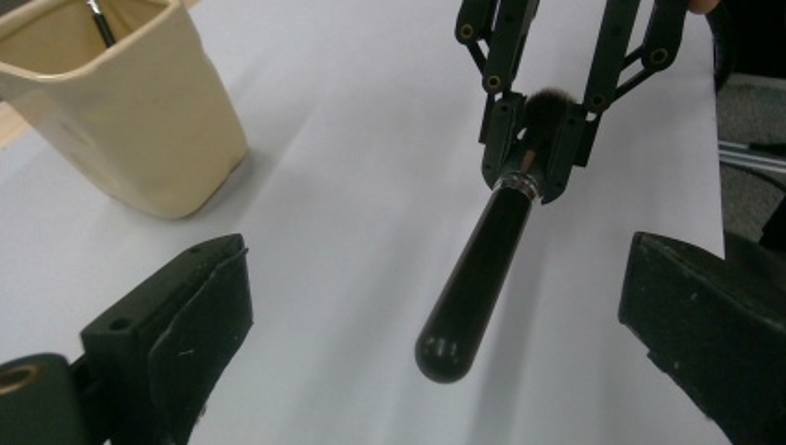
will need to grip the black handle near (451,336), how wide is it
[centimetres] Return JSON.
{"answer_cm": 1.5}
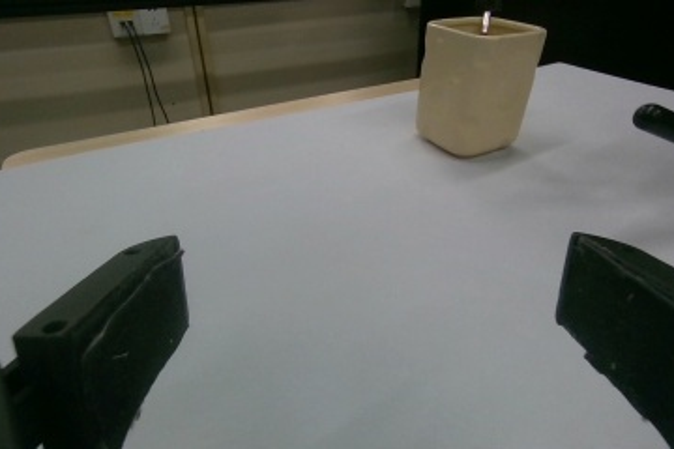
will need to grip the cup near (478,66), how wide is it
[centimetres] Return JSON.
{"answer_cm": 9.8}
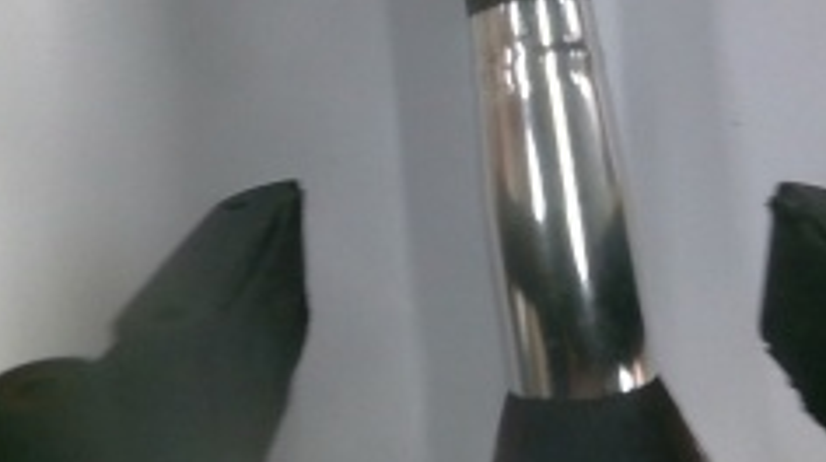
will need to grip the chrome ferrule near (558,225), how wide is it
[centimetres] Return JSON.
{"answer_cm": 1.6}
